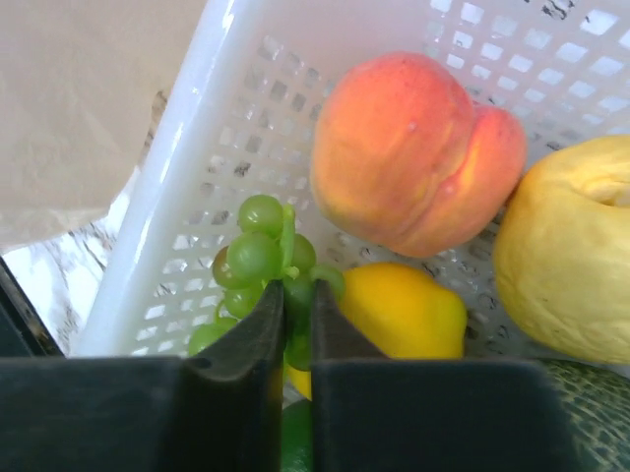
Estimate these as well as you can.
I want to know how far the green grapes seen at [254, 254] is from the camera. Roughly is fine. 13 centimeters.
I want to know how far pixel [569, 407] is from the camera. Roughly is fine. 12 centimeters.
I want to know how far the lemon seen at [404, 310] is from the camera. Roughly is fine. 14 centimeters.
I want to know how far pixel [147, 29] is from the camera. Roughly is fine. 21 centimeters.
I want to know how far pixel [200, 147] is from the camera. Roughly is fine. 12 centimeters.
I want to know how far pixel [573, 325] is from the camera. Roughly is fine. 12 centimeters.
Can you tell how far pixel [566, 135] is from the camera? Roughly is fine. 14 centimeters.
